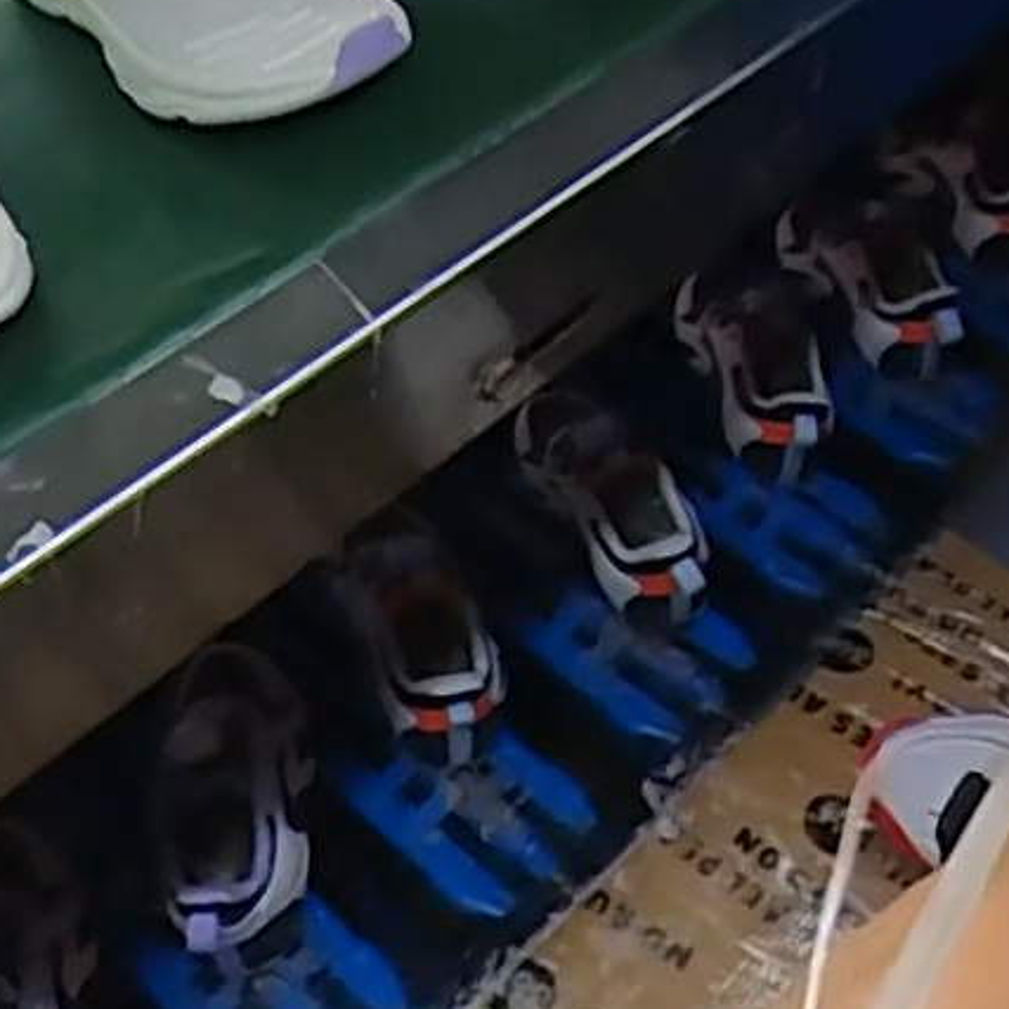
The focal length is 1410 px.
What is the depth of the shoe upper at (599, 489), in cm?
81.8
